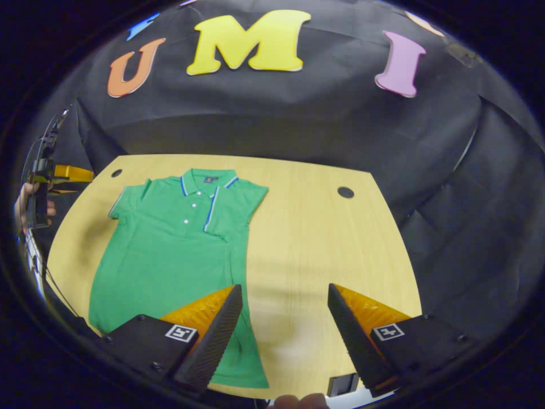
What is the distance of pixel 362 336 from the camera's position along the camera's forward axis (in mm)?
61

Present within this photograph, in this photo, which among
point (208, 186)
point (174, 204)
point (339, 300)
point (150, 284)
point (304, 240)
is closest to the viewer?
point (339, 300)

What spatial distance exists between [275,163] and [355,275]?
46.8cm

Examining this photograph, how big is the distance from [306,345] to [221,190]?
1.474 ft

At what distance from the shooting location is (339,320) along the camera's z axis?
0.101 metres

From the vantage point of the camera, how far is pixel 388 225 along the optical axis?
1.389 feet

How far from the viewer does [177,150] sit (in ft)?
2.034

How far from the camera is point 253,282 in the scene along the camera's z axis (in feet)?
0.987

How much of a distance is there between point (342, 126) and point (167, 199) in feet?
1.885

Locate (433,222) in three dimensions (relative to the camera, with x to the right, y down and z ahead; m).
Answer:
(0.708, 0.087, 0.568)

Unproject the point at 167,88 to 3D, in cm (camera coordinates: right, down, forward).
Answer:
(-35.2, -43.6, 40.9)

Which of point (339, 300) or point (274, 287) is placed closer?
point (339, 300)

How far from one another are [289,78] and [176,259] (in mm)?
582

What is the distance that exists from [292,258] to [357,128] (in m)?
0.487

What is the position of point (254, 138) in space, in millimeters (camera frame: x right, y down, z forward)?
(-63, -248, 570)

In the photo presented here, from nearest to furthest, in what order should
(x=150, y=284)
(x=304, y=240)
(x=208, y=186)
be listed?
(x=150, y=284) < (x=304, y=240) < (x=208, y=186)

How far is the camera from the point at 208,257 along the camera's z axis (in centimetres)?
32.6

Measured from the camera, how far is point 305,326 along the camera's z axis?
237 millimetres

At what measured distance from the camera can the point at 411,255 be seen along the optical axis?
680 mm

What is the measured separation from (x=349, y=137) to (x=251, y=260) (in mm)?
515

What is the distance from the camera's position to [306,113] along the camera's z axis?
0.480 meters

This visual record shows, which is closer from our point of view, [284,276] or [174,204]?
[284,276]

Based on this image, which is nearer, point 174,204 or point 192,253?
point 192,253
